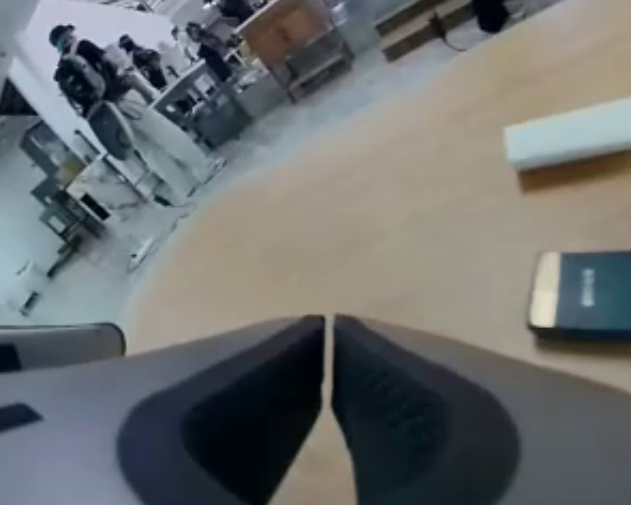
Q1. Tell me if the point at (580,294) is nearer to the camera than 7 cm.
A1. no

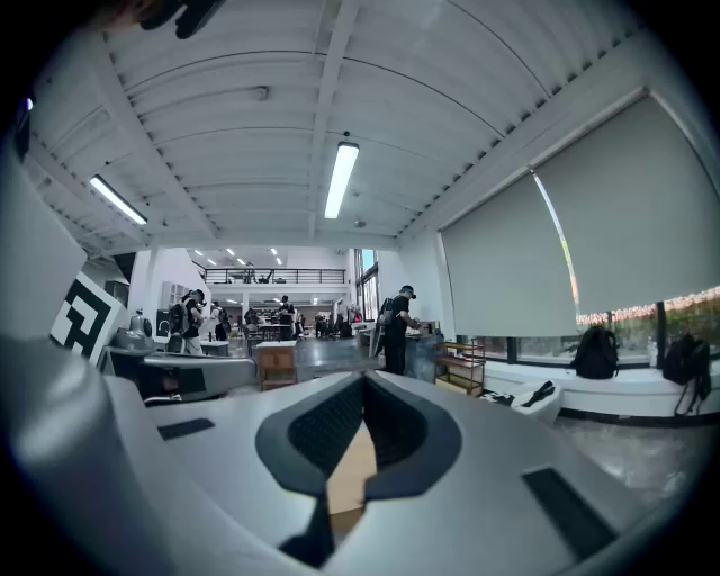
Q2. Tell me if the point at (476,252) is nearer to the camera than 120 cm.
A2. no

